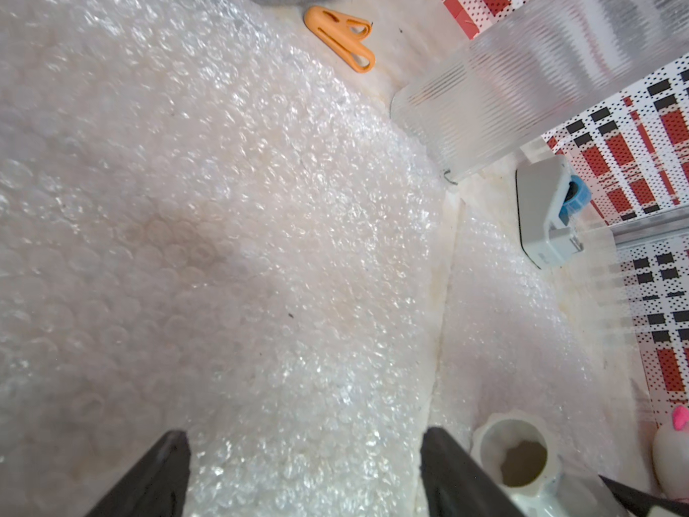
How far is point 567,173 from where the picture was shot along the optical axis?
415mm

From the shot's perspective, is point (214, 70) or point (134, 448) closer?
point (134, 448)

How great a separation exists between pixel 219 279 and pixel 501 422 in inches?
8.32

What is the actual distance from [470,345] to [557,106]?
6.51 inches

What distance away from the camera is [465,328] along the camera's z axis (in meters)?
0.278

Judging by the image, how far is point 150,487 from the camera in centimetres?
6.9

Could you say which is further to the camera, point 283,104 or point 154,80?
point 283,104

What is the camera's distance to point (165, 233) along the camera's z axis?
0.131 metres

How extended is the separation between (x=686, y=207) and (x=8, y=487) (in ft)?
3.254

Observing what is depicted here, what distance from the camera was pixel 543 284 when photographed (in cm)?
42.0

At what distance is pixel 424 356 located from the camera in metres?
0.232

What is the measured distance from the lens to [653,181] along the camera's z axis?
692 millimetres

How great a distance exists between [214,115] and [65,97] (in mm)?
62

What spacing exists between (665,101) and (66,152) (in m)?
0.760

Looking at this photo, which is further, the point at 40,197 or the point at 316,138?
the point at 316,138

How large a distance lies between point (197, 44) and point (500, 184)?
35.5 centimetres

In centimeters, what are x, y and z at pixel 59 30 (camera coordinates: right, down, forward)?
(-11.3, -8.5, 12.0)

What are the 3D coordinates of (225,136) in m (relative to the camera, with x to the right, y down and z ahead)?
(-0.060, -0.057, 0.163)

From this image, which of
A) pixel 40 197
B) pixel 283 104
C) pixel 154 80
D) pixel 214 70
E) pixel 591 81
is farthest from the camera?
pixel 591 81

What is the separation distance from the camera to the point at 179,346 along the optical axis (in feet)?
0.410

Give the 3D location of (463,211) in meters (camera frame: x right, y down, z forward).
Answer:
(0.107, -0.041, 0.329)

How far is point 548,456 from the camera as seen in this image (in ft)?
0.734

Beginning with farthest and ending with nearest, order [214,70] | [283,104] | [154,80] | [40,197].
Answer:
1. [283,104]
2. [214,70]
3. [154,80]
4. [40,197]
